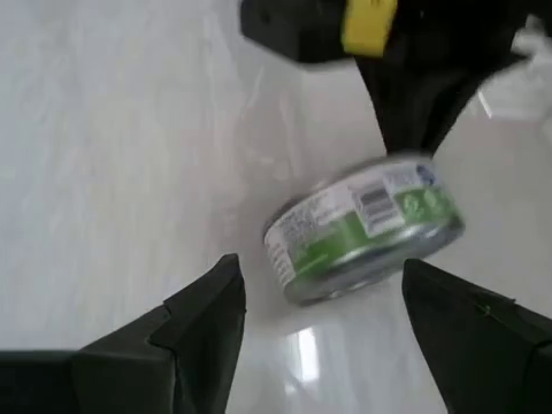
Prompt: For this image, determine the depth of the point at (x=506, y=234). Answer in inches.
Response: 9.7 inches

Prompt: How far is the point at (x=225, y=108) from me, looking through this camera, in inches?
Response: 9.8 inches

Prompt: How far does the point at (x=472, y=275) lie from the point of view of this shot, in inches?
Response: 8.8 inches

Prompt: Along the viewing direction, how far away is the point at (x=508, y=262), in inches?
Response: 9.3 inches

Prompt: is the point at (x=541, y=304) closer than 3.7 inches to the camera
(Y/N)
Response: N

